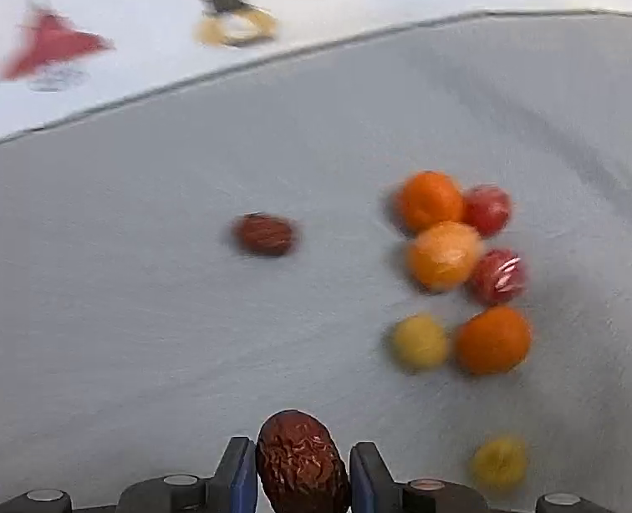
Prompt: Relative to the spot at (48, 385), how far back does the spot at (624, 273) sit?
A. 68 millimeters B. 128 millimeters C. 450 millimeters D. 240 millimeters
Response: A

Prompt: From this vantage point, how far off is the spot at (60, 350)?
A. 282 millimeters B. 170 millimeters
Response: A

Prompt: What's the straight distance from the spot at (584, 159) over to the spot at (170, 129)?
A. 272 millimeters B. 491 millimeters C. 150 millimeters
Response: A

